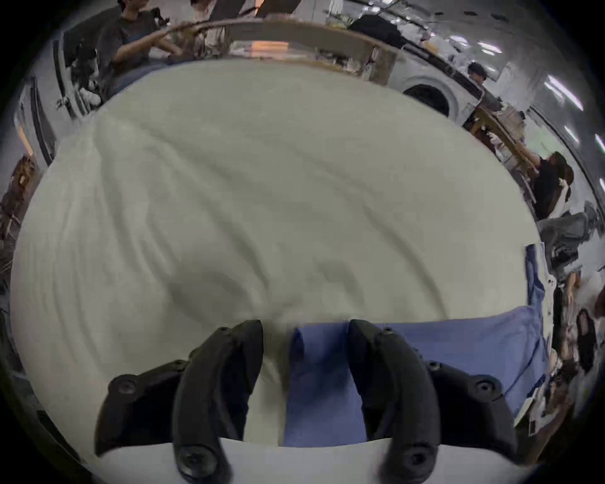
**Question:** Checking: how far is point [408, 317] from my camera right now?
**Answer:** about 113 mm

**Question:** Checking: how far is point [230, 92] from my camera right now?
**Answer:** about 193 mm

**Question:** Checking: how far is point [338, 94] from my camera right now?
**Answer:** about 243 mm

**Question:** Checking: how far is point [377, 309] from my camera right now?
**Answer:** about 111 mm

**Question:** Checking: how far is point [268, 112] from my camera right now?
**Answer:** about 176 mm

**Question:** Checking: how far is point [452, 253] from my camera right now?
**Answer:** about 142 mm

